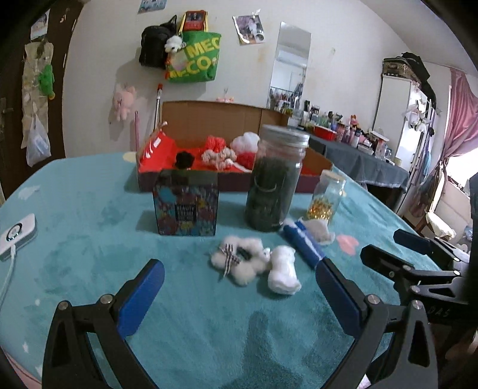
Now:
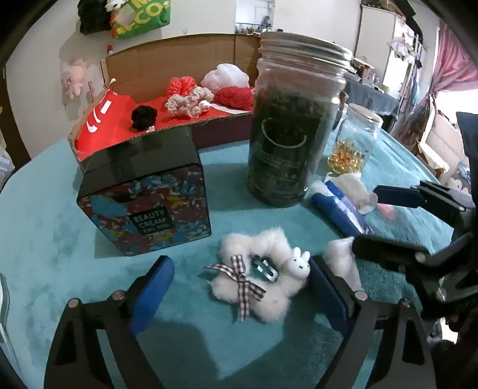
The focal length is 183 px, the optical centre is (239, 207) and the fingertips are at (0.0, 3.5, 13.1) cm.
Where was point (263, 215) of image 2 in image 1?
[250, 232]
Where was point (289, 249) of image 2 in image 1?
[259, 248]
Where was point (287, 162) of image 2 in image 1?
[265, 200]
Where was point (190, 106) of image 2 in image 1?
[218, 160]
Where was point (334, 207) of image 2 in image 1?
[296, 235]
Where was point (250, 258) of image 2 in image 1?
[237, 247]
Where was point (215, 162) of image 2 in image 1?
[228, 201]
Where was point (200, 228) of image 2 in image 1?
[209, 227]
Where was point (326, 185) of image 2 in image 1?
[295, 222]
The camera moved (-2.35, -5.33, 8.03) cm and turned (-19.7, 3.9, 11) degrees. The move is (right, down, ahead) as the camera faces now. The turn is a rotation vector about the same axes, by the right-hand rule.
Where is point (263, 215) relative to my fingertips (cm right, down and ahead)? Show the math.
Match in image 1: (250, 232)
Lens distortion: small
Corrected for the turn = (250, 232) rotated by (19.7, -3.9, -11) degrees = (236, 167)
Disparity in y = 167 − 215 = -48 px
Pixels from centre = 167 − 207 = -40 px
Depth = (focal length × move down − pixels from centre × move ahead) / disparity = (183 × (-5.33) − (-40) × 8.03) / (-48) = (-975.39 − (-321.2)) / (-48) = -654.19 / (-48) = 13.6 cm
Right of the camera = (x − centre x) × depth / focal length = (263 − 239) × 13.6 / 183 = 1.8 cm
Down from the camera = (y − centre y) × depth / focal length = (215 − 207) × 13.6 / 183 = 0.6 cm
Offset = (right, down, depth) − fingertips = (1.8, 0.6, 13.6) − (0.0, 3.5, 13.1) = (1.8, -2.9, 0.5) cm
If I closed now, would that point be between the fingertips? no
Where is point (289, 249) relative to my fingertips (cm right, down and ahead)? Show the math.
Match in image 1: (259, 248)
Lens distortion: small
Corrected for the turn = (259, 248) rotated by (19.7, -3.9, -11) degrees = (248, 181)
Disparity in y = 181 − 249 = -68 px
Pixels from centre = 181 − 207 = -26 px
Depth = (focal length × move down − pixels from centre × move ahead) / disparity = (183 × (-5.33) − (-26) × 8.03) / (-68) = (-975.39 − (-208.78)) / (-68) = -766.61 / (-68) = 11.3 cm
Right of the camera ≈ 3.2 cm
Down from the camera ≈ 2.7 cm
Offset = (right, down, depth) − fingertips = (3.2, 2.7, 11.3) − (0.0, 3.5, 13.1) = (3.2, -0.8, -1.8) cm
If I closed now, would that point be between the fingertips? maybe
